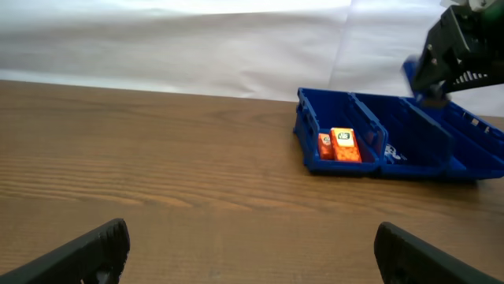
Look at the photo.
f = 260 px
(1) What does the orange box at (x=345, y=147) measure lengthwise (cm)? Answer in a sentence.
Solution: In real life, the orange box at (x=345, y=147) is about 5.6 cm long.
(2) What gripper opening do I need for the orange box at (x=345, y=147) (cm)? Answer in a sentence.
Solution: To grasp the orange box at (x=345, y=147), the gripper must open about 3.5 cm.
(3) Find the depth of the orange box at (x=345, y=147). (Unit: cm) Answer in a sentence.
Solution: The z-distance from the camera to the orange box at (x=345, y=147) is 38.5 cm.
